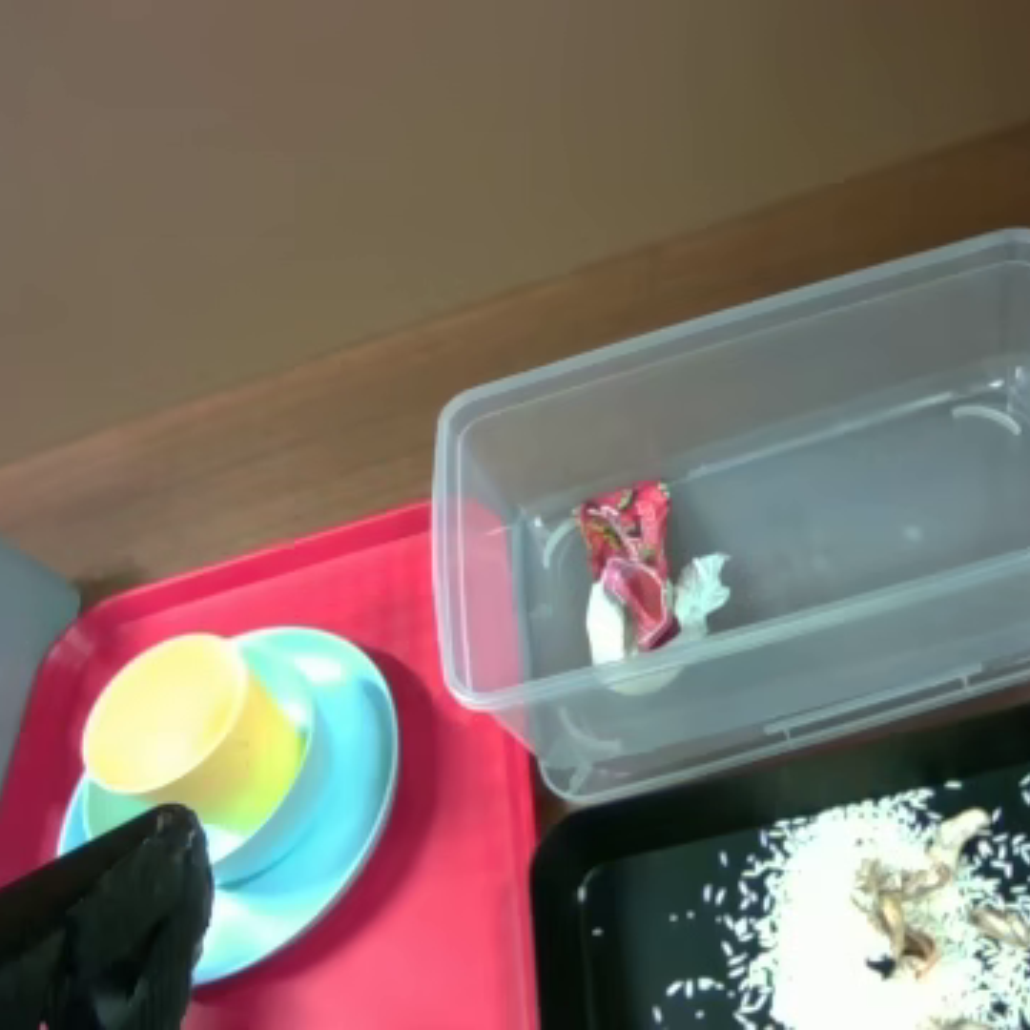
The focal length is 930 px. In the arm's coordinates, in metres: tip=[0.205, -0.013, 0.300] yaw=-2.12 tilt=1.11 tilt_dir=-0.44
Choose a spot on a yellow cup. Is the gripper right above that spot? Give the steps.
Yellow cup: at (193, 742)
Spot straight below the gripper: below the image
Gap right in the image ≈ -0.256 m
Gap up in the image ≈ 0.138 m
Image right, in the arm's axes = (cos(yaw), sin(yaw)) = (cos(-2.12), sin(-2.12)) = (-0.522, -0.853)
Image up, in the arm's axes = (-sin(yaw), cos(yaw)) = (0.853, -0.522)
Move = gap right * image right + gap up * image up = -0.256 * (-0.522, -0.853) + 0.138 * (0.853, -0.522) = (0.251, 0.146) m
Goal = tip + move = (0.205, -0.013) + (0.251, 0.146) = (0.456, 0.133) m
Distance to move = sqrt(0.251^2 + 0.146^2) = 0.290 m
Lined up (within 0.02 m)? 0.290 >= 0.02, so no
